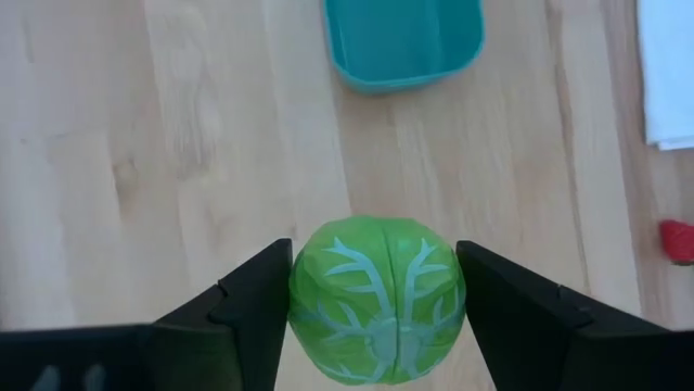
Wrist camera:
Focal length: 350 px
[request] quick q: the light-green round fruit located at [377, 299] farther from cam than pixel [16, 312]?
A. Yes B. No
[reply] B
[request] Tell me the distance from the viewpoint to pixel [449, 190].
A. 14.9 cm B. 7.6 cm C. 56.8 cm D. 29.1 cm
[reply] D
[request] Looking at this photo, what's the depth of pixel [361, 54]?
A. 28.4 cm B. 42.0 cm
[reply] A
